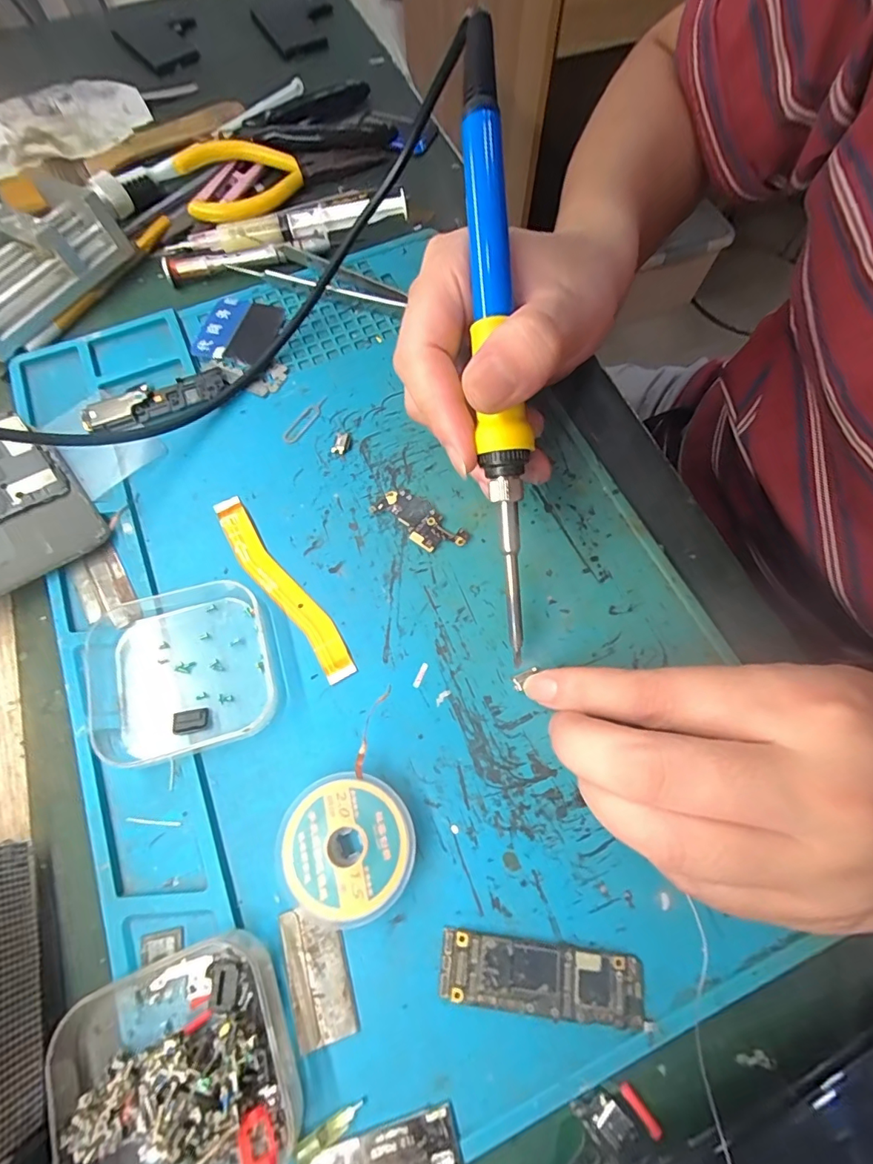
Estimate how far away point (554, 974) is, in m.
0.155
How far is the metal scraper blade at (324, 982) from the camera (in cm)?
16.0
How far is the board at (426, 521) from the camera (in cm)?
22.0
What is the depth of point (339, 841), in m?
0.163
